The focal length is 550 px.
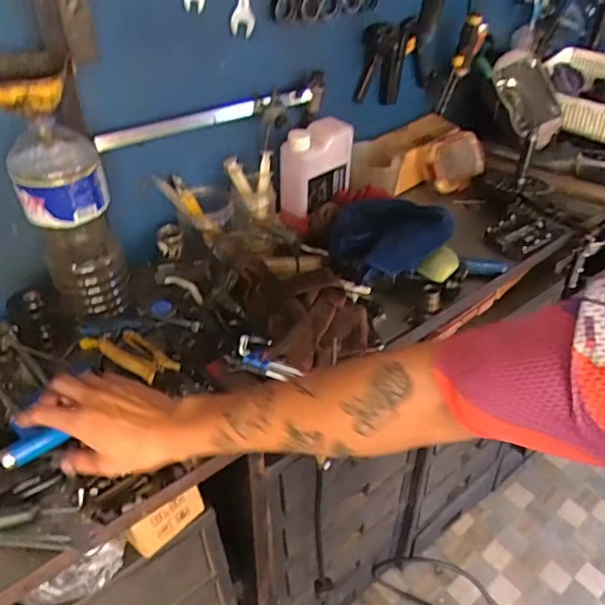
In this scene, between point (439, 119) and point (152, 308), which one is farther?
point (439, 119)

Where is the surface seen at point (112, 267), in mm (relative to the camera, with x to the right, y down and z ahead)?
(-264, -49, 774)

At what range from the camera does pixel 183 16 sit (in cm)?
75.9

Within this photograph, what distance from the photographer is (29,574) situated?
1.722ft

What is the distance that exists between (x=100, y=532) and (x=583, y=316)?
49.1 cm

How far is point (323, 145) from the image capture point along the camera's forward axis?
926 millimetres

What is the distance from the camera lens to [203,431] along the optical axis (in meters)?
0.49

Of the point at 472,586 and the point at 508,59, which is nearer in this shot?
the point at 508,59

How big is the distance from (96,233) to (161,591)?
48.7 centimetres

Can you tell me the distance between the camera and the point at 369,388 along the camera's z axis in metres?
0.41

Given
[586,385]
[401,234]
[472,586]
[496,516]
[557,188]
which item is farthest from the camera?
[496,516]

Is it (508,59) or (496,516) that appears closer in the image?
(508,59)

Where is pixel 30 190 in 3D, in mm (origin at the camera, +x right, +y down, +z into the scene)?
(-316, -130, 657)

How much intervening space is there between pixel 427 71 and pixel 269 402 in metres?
0.87

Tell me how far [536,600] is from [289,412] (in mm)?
1245

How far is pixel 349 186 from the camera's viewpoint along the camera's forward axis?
102.5 centimetres

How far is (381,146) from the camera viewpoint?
1.08 metres

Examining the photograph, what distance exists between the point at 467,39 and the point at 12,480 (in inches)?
40.81

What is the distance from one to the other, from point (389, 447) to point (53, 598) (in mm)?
449

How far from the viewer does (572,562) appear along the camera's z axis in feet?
4.64

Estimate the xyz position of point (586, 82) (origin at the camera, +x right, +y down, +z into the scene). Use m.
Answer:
(0.660, -0.510, 1.256)

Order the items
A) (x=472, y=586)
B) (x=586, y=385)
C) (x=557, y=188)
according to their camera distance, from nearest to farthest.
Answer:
(x=586, y=385)
(x=557, y=188)
(x=472, y=586)

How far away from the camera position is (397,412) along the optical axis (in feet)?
1.34
